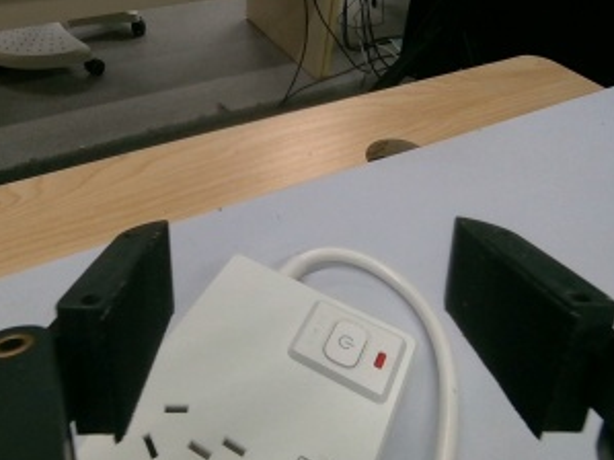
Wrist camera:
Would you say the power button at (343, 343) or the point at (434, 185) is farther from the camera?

the point at (434, 185)

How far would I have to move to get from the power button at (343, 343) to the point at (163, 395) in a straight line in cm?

6.8 centimeters

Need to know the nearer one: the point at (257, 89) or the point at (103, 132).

the point at (103, 132)

